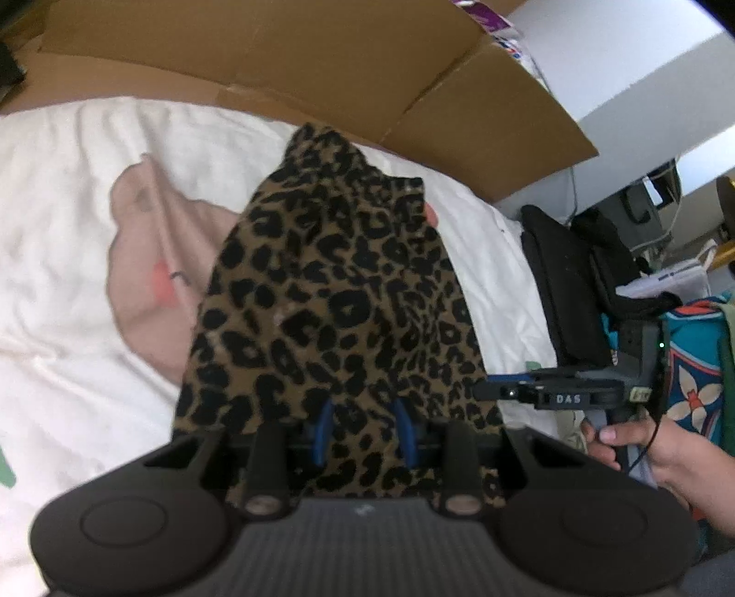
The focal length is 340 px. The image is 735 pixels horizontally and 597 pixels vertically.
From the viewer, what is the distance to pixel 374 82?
1.106ft

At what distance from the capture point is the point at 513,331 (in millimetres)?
381

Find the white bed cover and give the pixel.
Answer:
(58,220)

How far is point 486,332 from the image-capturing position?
350 mm

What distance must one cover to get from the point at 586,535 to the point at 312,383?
0.181 metres

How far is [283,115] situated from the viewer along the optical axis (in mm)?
355

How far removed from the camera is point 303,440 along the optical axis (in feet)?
0.290

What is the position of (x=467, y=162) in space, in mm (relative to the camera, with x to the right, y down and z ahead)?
(139, -193, 436)

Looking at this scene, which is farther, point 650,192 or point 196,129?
point 650,192

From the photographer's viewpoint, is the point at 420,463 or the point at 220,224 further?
the point at 220,224

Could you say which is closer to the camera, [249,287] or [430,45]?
[249,287]

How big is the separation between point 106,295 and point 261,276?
10.4cm

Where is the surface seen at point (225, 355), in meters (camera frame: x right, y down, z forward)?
(-0.076, 0.030, 0.169)

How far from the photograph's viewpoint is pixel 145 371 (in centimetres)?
16.0

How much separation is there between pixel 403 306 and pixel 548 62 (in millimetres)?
397

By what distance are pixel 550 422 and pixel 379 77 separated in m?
0.447

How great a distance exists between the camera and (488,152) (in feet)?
1.363

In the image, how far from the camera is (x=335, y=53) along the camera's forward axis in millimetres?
304
